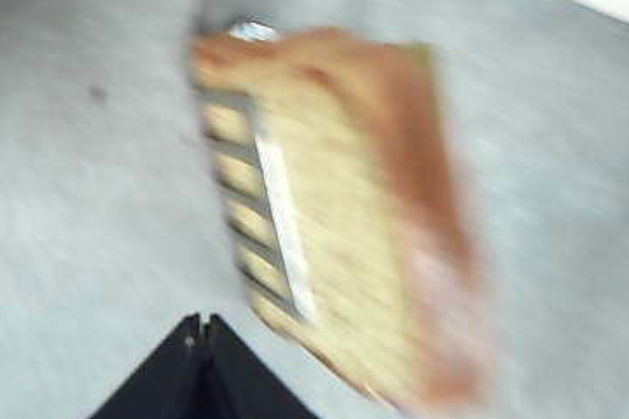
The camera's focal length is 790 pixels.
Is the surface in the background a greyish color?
Yes, it's grey.

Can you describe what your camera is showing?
I see a motion-blurred beige object with brownish-orange edges and a grey, comb-like piece along its left side, against a light grey surface, with my black gripper tips at the bottom.

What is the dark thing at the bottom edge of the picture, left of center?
It's the tips of my own black gripper fingers.

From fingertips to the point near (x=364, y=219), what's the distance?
86 mm.

